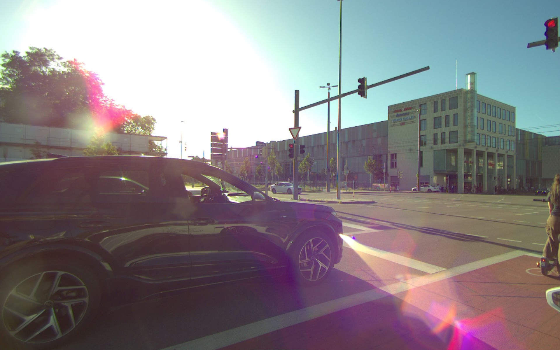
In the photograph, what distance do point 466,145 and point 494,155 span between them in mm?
13385

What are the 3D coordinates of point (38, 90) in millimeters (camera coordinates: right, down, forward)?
(-37452, -12823, 44153)

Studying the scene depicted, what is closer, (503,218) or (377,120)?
(503,218)

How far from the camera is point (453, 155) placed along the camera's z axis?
6502 cm

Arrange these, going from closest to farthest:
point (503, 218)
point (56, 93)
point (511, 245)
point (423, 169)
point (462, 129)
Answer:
point (511, 245)
point (503, 218)
point (56, 93)
point (462, 129)
point (423, 169)

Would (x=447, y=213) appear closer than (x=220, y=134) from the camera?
Yes

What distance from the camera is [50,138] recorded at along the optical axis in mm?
39356

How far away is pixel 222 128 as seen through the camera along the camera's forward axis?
33216mm

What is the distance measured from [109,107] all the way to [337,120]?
4542 cm

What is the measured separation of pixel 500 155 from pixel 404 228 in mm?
81038

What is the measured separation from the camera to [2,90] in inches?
1867

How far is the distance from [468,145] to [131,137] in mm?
66147

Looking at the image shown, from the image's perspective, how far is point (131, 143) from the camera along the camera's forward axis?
44.8m

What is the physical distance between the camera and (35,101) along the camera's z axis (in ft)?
145

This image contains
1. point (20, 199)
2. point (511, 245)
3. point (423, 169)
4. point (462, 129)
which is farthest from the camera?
point (423, 169)

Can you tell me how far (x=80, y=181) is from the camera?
8.72 ft

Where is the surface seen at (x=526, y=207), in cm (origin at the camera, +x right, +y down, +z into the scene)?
(1323, 160, 1554)

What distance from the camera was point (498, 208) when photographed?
1516cm

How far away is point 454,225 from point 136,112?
68.1 meters

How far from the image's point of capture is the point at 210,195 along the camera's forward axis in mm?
4792

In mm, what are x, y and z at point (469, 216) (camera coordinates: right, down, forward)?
(7281, 1487, 11167)

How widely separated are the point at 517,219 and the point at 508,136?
3140 inches

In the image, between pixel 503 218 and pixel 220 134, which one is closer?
pixel 503 218
